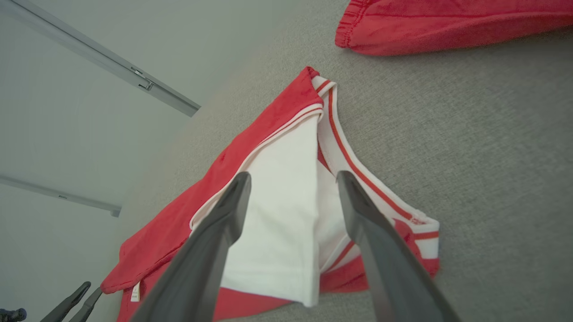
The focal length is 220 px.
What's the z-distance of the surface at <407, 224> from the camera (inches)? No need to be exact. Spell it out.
five inches
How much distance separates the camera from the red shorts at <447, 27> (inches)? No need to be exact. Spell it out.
five inches
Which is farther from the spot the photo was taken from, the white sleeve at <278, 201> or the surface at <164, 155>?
the surface at <164, 155>
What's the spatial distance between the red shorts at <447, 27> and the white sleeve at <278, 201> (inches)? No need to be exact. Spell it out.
six inches
